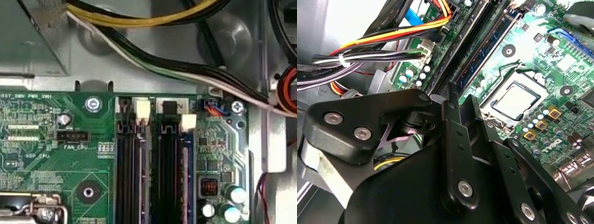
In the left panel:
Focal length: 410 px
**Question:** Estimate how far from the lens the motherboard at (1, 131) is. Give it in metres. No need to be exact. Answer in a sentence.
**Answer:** The camera is separated from the motherboard at (1, 131) by 0.20 m.

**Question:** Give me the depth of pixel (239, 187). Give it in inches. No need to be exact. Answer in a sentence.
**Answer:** From where the picture was taken, pixel (239, 187) is about 8 in away.

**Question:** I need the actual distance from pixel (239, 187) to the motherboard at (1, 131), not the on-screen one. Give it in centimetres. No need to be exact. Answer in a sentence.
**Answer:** Taking depth into account, pixel (239, 187) and the motherboard at (1, 131) are 12 cm apart.

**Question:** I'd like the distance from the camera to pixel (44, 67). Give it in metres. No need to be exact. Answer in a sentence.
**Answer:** The estimated depth of pixel (44, 67) from the camera is 0.18 m.

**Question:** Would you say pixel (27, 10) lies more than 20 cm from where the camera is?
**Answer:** no

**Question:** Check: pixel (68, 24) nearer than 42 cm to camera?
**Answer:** yes

